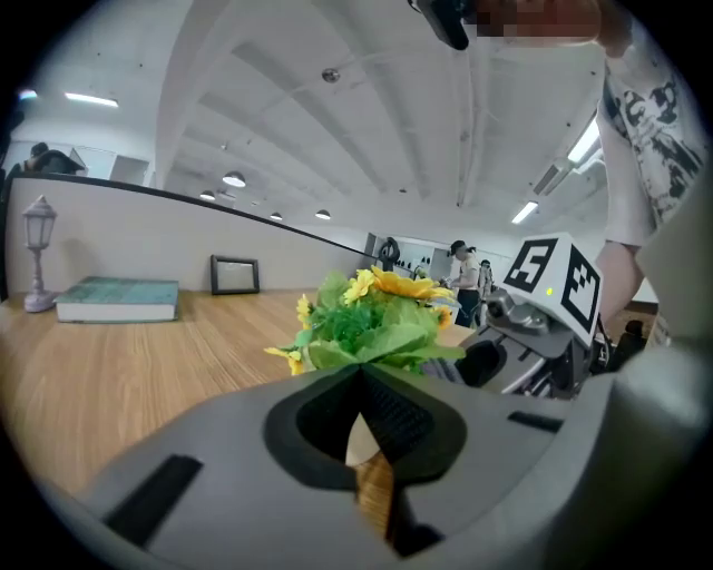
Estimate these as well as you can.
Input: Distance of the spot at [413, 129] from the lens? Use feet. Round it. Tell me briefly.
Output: 8 feet from the camera.
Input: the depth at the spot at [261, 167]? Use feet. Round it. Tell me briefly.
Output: 13 feet, roughly.
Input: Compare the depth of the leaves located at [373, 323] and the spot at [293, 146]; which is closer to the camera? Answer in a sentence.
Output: The leaves located at [373, 323] are closer to the camera.
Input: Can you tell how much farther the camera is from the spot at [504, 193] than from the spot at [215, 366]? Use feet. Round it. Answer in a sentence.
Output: The gap is 9 feet.
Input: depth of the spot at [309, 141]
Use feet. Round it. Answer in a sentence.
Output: I'd say 10 feet.
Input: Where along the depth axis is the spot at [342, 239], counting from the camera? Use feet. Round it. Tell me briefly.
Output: 20 feet from the camera.
